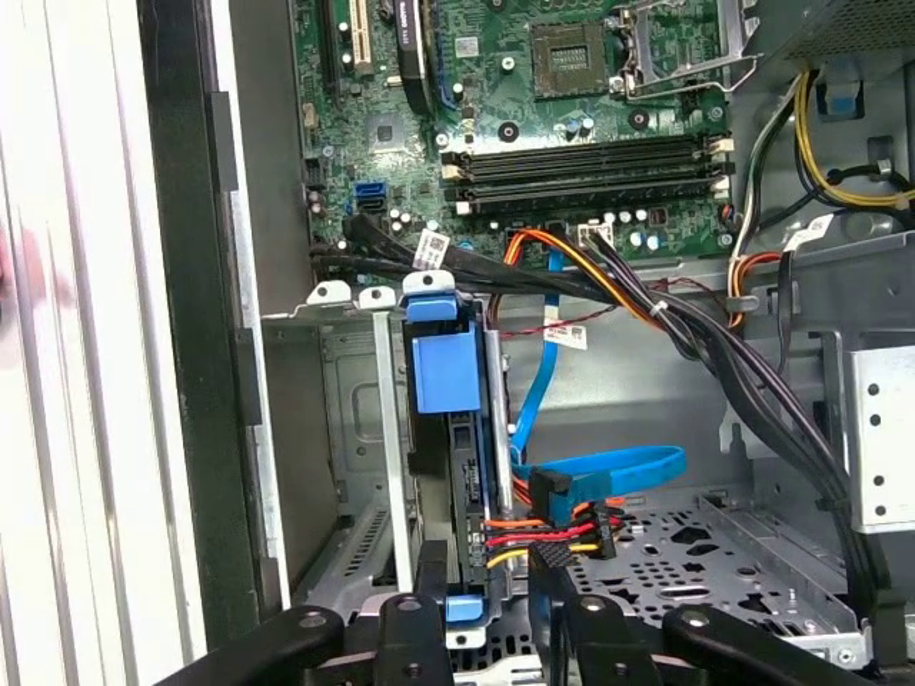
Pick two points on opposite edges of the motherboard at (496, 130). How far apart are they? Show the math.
Real size ≈ 24.4 cm
Endpoints: (302, 130), (726, 130)
Size in pixels = 726 - 302 = 424 px
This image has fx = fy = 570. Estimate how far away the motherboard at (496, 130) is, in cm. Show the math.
Distance = focal length × real size / size in pixels = 570 × 24.4 / 424 = 32.8 cm
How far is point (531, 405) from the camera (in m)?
0.281
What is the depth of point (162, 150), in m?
0.176
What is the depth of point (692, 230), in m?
0.325
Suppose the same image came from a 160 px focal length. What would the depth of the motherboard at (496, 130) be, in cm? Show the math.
Distance = focal length × real size / size in pixels = 160 × 24.4 / 424 = 9.2 cm
